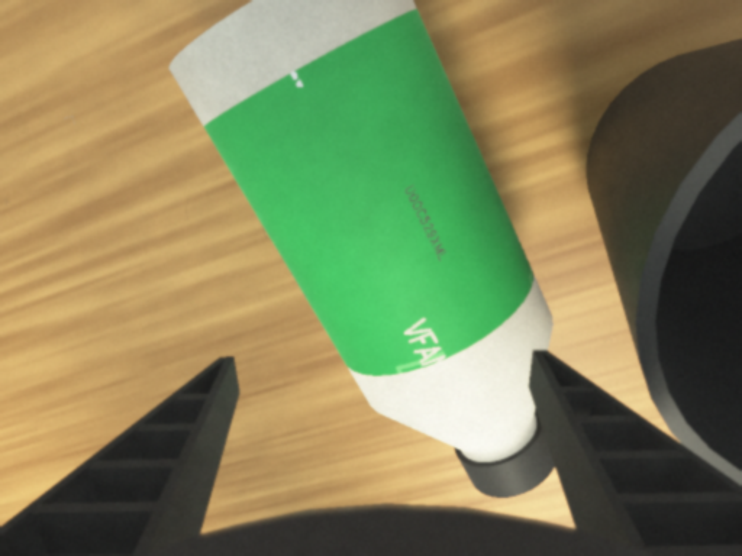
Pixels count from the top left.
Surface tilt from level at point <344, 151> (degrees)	11 degrees
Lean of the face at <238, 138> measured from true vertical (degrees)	58 degrees
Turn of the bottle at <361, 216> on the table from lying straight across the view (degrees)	63 degrees
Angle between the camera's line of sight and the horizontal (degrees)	65 degrees
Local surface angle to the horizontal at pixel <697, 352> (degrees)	82 degrees
